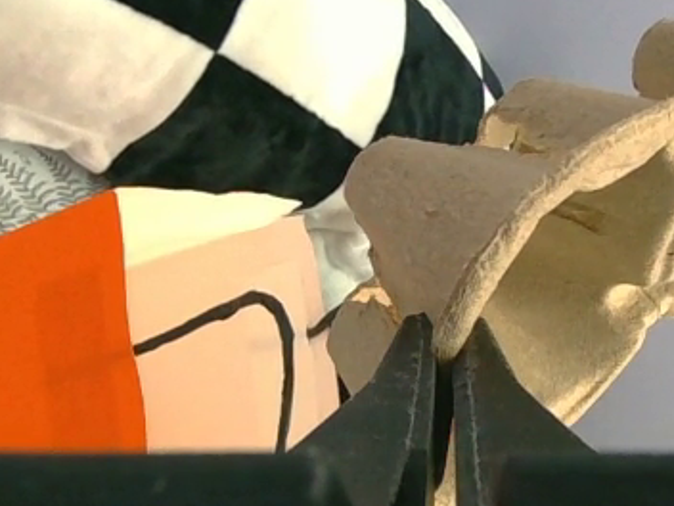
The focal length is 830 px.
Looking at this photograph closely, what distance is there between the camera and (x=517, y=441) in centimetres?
8.6

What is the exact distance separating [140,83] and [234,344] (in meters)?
0.24

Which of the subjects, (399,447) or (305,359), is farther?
(305,359)

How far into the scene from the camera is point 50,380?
345 mm

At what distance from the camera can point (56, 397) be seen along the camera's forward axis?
34.2 centimetres

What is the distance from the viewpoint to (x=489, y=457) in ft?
0.27

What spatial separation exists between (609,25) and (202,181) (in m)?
0.52

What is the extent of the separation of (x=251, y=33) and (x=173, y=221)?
247 millimetres

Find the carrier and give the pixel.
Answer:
[606, 200]

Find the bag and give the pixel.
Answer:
[12,345]

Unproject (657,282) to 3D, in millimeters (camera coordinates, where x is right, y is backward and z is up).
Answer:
(76, -188, -7)

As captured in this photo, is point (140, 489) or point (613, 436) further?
point (613, 436)

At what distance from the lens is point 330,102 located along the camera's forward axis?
1.987 feet

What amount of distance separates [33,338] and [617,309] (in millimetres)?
250

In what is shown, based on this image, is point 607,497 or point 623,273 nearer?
point 607,497

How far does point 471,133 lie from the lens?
0.74 m

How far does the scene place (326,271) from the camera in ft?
2.35

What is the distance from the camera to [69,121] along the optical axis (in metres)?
0.56

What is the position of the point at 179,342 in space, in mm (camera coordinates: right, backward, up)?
(-61, -342, -35)
